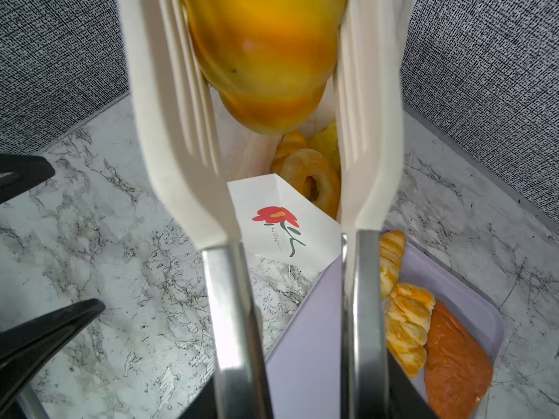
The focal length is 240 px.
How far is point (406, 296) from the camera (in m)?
0.329
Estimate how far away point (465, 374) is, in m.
0.298
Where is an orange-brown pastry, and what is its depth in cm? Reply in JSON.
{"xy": [458, 367], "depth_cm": 30.0}
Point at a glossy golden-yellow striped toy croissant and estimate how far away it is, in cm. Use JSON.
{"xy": [409, 304], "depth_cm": 31.9}
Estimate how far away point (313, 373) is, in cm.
32.7
